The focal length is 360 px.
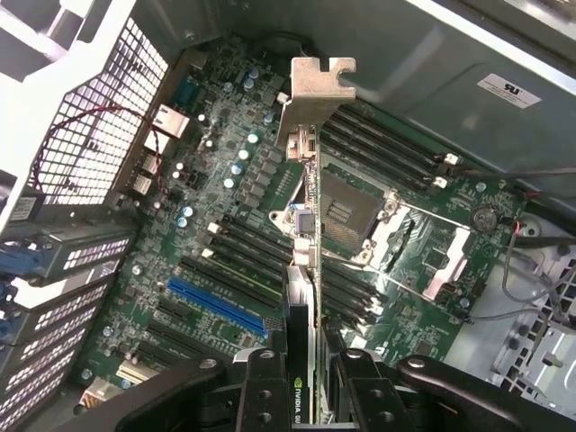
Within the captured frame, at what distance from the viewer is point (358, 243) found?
297mm

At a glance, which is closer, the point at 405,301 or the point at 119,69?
the point at 119,69

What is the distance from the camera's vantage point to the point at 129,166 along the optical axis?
266mm

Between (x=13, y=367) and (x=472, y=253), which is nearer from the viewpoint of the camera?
(x=13, y=367)

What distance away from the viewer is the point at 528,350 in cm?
31.1

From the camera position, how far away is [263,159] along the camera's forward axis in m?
0.29

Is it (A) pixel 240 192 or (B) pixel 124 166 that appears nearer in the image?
(B) pixel 124 166

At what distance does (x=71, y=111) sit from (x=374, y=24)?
165mm

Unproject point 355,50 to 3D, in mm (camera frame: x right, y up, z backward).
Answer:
(45, 112, -232)

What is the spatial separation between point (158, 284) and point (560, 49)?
0.30m

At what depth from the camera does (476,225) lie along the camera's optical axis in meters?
0.30

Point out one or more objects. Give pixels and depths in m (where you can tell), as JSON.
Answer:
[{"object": "CPU socket", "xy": [346, 211], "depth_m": 0.297}, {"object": "gpu", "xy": [309, 269]}]

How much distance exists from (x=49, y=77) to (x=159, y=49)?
3.97 inches

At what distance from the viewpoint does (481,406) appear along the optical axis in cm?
8.3

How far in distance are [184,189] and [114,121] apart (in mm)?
85

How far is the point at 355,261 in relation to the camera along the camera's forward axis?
0.982 feet

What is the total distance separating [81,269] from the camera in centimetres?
22.6

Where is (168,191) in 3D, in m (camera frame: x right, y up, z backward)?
(-0.092, 0.023, -0.276)
